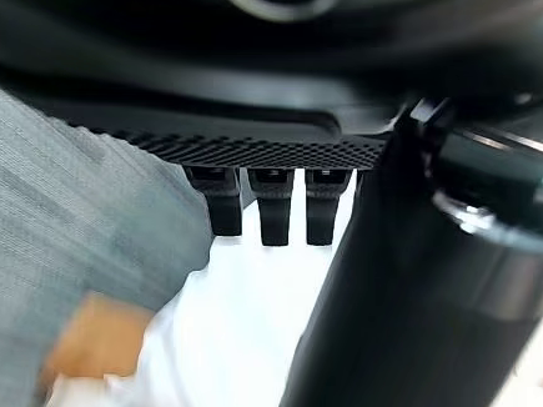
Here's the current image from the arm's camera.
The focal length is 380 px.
Q: When you look at this photo, can you tell me which of the two, pixel (332, 318) or pixel (111, 182), is positioned farther away from the camera that took it? Answer in a sentence.
A: I'd go with pixel (111, 182).
Q: Distance from pixel (447, 381) to pixel (125, 274)? No need to be exact. Tell me briefly.
A: Approximately 89 cm.
Q: How far does pixel (54, 353) lie from the point of view of this shot? No need to be exact. Answer in a sentence.
A: It's 73 cm away.
Q: How far is pixel (447, 381) from me, looking through this camera? No need to be exact. Answer in a sentence.
A: That's 5 cm.
Q: What's the z-distance of pixel (313, 385) from the camera? No need to be exact. Tell me briefly.
A: 7 cm or so.
